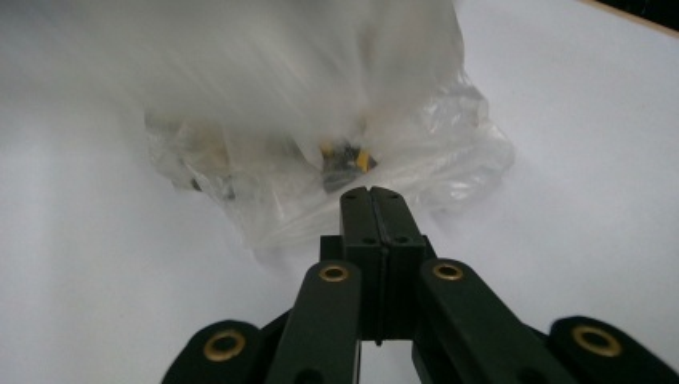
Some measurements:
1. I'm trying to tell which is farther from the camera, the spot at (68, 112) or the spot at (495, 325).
the spot at (68, 112)
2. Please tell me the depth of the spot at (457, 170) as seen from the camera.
18.7 cm
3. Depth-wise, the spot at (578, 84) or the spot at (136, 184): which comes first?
the spot at (136, 184)
